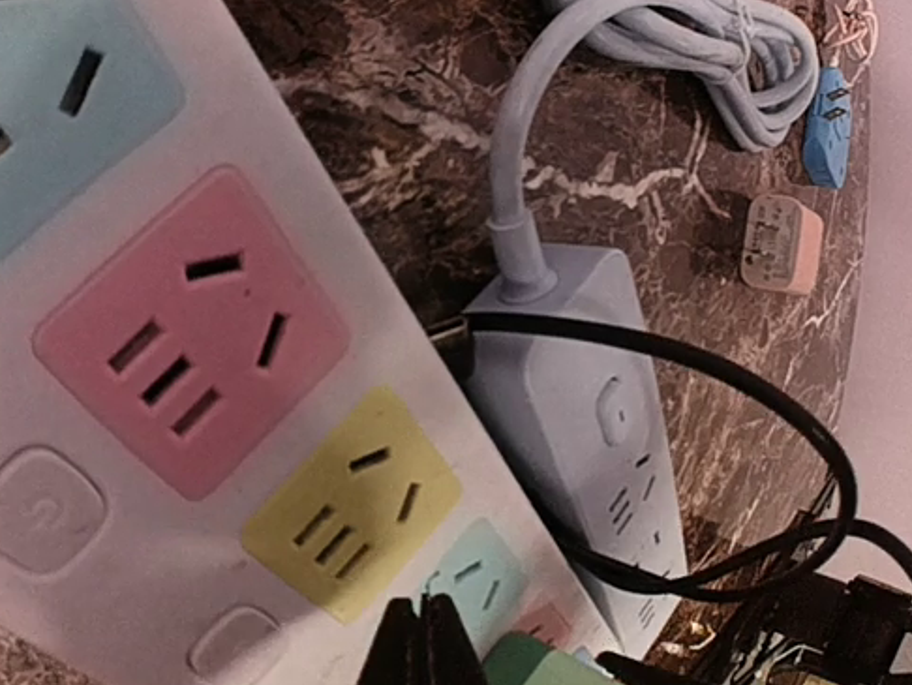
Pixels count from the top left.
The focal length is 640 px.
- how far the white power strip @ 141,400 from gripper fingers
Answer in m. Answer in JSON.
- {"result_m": 0.056}
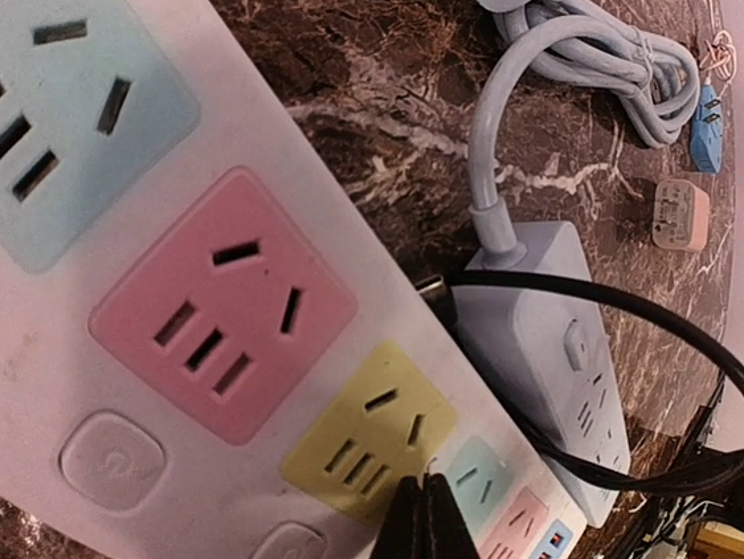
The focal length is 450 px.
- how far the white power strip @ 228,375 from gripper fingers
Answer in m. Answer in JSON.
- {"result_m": 0.054}
